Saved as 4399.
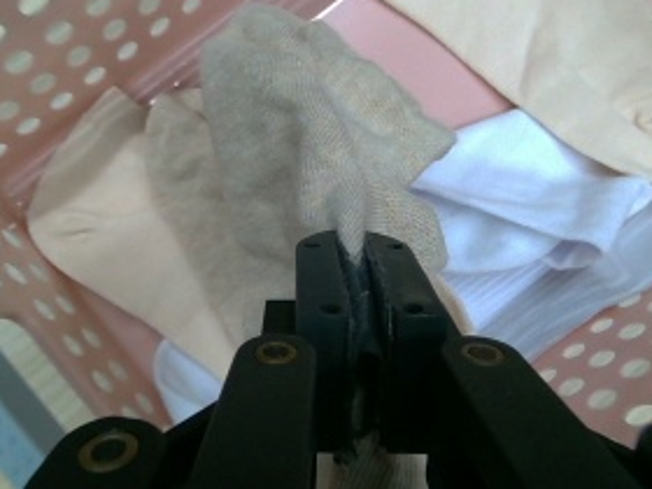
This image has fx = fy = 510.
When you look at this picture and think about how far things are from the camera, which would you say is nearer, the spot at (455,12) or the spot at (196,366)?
spot at (196,366)

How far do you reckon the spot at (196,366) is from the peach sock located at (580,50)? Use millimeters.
207

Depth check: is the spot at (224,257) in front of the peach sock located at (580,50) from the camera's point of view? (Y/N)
Y

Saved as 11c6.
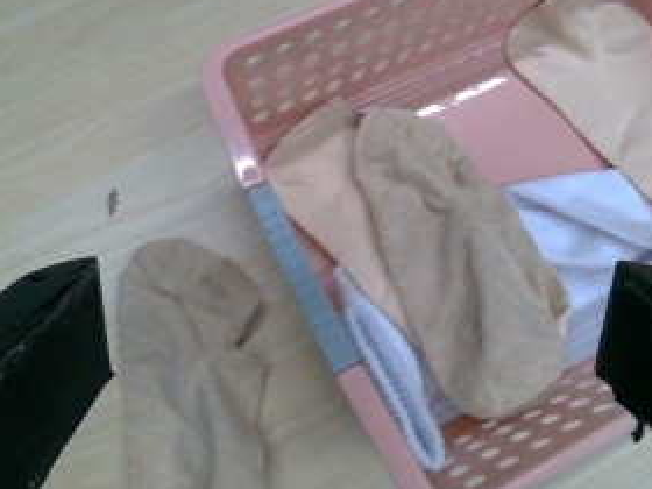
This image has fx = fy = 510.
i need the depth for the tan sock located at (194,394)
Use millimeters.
260

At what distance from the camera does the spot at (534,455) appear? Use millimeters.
195

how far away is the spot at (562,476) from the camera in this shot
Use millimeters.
264

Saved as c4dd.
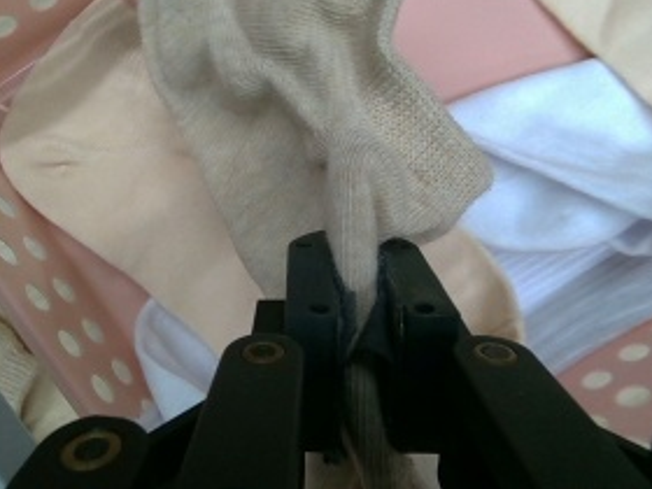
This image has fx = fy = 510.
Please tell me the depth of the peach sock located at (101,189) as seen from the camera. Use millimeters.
162

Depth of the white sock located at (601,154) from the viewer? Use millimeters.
168

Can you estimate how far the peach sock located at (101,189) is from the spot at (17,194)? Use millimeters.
25

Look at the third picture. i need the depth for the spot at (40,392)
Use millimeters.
169

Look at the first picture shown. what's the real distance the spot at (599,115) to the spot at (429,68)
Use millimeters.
73

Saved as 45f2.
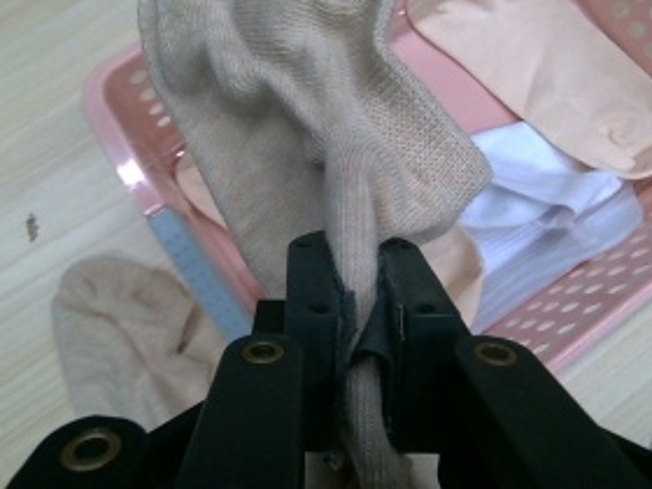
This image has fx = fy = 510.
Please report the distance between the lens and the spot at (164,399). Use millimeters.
269

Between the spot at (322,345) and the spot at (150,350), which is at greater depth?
spot at (150,350)

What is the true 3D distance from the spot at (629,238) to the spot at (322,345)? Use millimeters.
254

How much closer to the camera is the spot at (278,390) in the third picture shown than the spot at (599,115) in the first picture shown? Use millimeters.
152

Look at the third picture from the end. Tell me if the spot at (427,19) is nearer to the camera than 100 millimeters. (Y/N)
N

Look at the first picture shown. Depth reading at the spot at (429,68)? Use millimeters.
218

